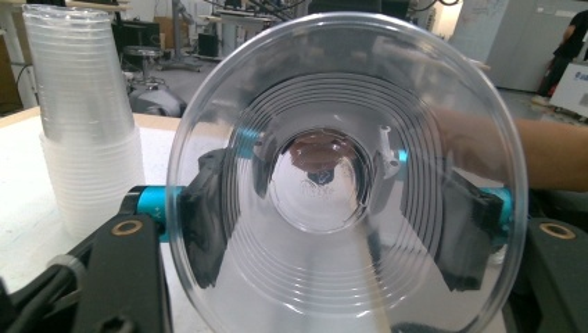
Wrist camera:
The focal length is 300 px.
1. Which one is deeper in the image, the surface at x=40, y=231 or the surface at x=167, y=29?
surface at x=167, y=29
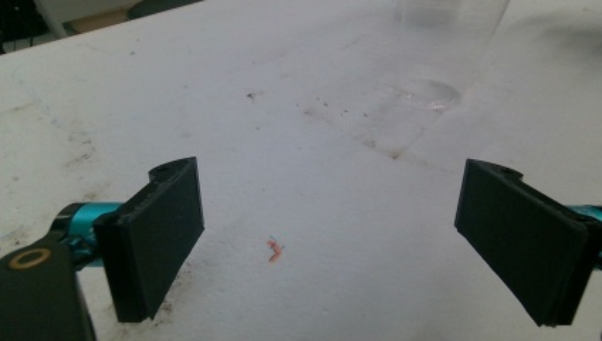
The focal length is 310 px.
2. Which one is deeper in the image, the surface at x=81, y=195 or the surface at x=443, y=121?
surface at x=443, y=121
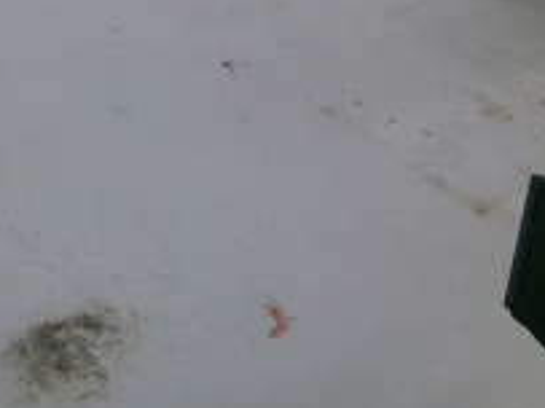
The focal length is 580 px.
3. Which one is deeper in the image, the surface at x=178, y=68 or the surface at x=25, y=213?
surface at x=178, y=68
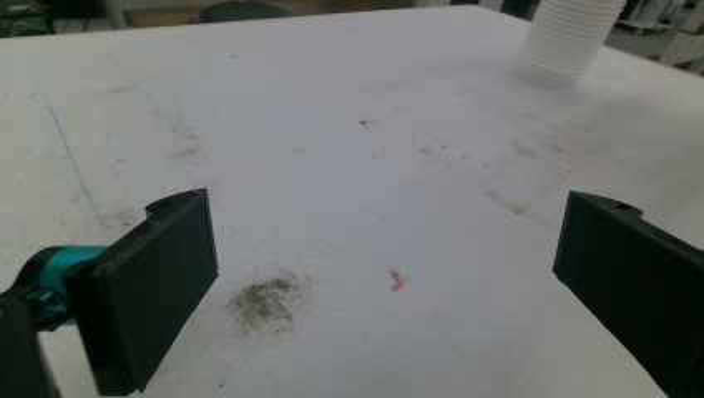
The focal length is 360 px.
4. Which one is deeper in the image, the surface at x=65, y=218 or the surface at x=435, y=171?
surface at x=435, y=171
